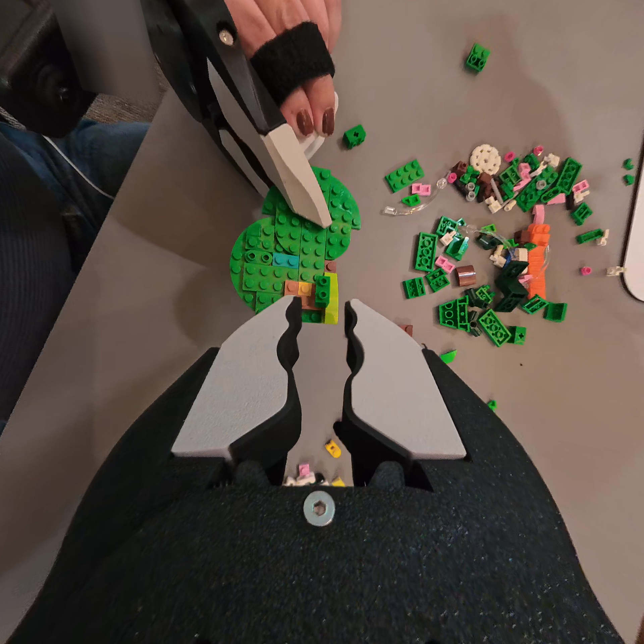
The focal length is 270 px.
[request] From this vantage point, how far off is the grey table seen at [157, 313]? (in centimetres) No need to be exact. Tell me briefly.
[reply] Approximately 21 cm.
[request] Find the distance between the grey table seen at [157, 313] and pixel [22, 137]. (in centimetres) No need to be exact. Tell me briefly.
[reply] ~28 cm
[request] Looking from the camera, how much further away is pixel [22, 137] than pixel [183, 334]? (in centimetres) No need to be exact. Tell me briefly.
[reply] Estimated 8 cm.
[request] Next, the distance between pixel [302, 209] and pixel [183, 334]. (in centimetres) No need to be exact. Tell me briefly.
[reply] About 13 cm apart.
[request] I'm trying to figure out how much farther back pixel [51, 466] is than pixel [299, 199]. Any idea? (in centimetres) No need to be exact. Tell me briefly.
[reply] Roughly 4 cm.
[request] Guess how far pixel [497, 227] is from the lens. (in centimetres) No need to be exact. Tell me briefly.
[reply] About 25 cm from the camera.
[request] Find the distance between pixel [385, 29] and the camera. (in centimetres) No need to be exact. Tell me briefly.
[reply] Roughly 23 cm.
